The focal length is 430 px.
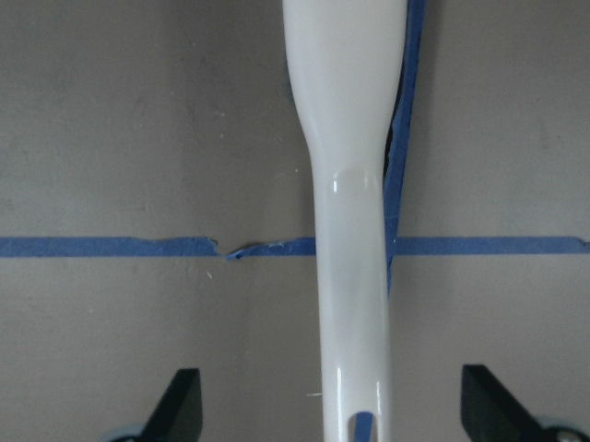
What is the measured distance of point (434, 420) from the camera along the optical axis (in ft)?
0.84

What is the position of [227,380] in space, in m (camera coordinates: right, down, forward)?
(-0.040, 0.088, 0.232)

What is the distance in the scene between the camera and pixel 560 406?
26.3 cm

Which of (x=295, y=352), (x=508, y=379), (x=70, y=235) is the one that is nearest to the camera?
(x=70, y=235)

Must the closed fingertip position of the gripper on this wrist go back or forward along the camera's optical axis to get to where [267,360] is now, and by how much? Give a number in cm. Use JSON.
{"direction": "forward", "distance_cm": 7.0}

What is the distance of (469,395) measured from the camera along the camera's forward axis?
0.454 feet

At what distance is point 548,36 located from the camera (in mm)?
186

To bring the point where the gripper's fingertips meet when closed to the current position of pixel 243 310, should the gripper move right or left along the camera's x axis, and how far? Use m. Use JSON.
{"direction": "left", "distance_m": 0.040}

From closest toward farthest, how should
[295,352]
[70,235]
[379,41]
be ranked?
[379,41] → [70,235] → [295,352]

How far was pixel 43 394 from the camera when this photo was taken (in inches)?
8.76

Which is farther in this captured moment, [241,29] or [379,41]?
[241,29]

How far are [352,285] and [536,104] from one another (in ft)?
0.43

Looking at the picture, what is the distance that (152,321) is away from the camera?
0.21m

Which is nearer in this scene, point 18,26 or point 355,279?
point 355,279

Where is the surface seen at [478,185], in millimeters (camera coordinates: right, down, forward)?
(87, -16, 207)

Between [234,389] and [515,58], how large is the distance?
8.49 inches

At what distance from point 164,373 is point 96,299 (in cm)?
5.4

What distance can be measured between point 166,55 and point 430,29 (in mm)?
111

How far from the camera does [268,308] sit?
219mm

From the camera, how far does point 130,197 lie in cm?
19.2

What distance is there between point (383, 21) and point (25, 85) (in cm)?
14.4

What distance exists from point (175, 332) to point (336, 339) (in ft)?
0.36

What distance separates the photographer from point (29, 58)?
16.9cm

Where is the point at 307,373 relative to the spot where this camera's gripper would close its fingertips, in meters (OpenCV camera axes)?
(-0.007, 0.026, 0.076)

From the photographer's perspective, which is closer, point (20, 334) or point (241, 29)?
point (241, 29)

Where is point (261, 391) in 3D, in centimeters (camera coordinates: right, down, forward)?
(-2.2, 9.6, 23.6)

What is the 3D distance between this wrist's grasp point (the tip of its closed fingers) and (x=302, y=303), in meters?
0.06
